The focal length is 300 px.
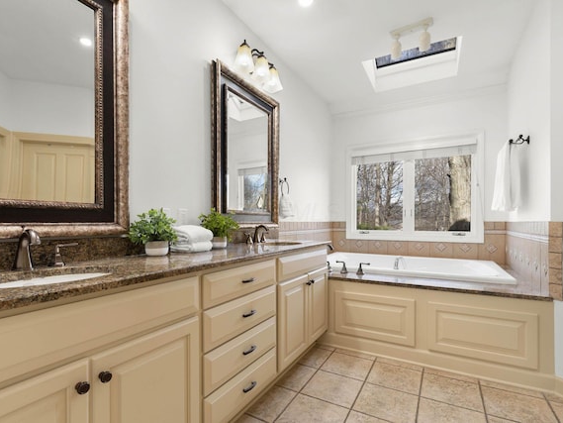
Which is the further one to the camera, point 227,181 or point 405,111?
point 405,111

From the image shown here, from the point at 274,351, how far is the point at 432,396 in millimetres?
1010

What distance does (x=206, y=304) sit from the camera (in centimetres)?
126

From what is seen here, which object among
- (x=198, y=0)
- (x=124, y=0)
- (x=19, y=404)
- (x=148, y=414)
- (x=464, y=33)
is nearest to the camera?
(x=19, y=404)

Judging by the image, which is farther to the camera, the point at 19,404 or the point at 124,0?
the point at 124,0

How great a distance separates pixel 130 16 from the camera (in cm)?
154

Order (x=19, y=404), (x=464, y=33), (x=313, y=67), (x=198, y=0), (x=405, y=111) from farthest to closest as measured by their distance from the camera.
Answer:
(x=405, y=111)
(x=313, y=67)
(x=464, y=33)
(x=198, y=0)
(x=19, y=404)

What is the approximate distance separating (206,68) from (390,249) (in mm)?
2894

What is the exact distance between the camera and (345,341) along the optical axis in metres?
2.48

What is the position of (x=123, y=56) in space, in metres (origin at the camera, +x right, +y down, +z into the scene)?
(-0.77, -0.75, 1.45)

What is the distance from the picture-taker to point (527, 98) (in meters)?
2.39

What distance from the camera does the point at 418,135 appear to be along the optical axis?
363 centimetres

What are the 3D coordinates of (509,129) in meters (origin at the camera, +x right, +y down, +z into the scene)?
(2.32, -0.84, 3.12)

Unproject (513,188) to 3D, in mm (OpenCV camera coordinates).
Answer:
(1873, -184, 2477)

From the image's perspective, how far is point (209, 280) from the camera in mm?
1267

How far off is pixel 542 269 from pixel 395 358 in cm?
117

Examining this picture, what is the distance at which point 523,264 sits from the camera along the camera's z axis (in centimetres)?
249

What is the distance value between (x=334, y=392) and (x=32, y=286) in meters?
1.72

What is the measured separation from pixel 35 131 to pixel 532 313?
2.84 meters

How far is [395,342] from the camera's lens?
2.31 metres

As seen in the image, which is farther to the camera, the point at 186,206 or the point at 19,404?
the point at 186,206

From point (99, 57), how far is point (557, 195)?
2628mm

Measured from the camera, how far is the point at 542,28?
205 centimetres
